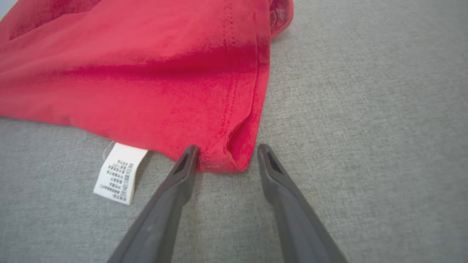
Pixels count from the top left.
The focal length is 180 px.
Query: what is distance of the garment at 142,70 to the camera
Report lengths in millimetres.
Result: 137
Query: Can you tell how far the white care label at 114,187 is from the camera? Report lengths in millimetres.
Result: 106
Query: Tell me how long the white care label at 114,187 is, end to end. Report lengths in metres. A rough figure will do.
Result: 0.03
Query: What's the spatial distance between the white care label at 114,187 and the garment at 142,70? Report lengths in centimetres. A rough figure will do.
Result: 9
